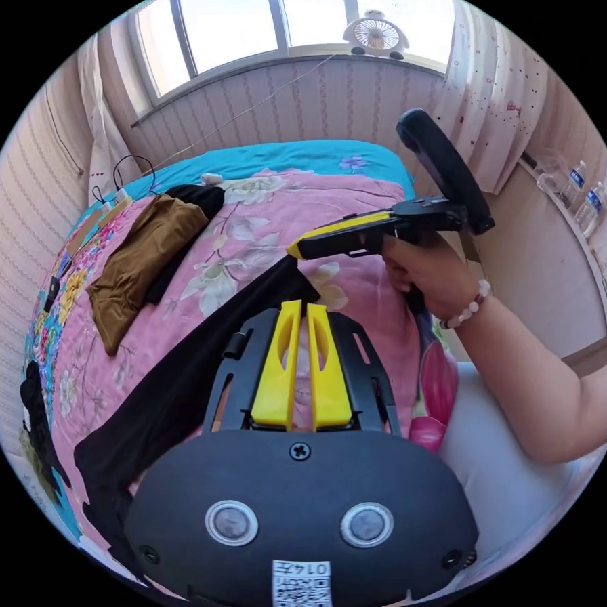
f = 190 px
Looking at point (297, 204) and point (265, 253), the one further back is point (297, 204).
In this image, the depth of point (323, 270) is roughly 25 cm.
The Euclidean distance from point (323, 270) to point (362, 427) measures 22 cm.
Point (250, 405) has a depth from the camera of 6 cm.
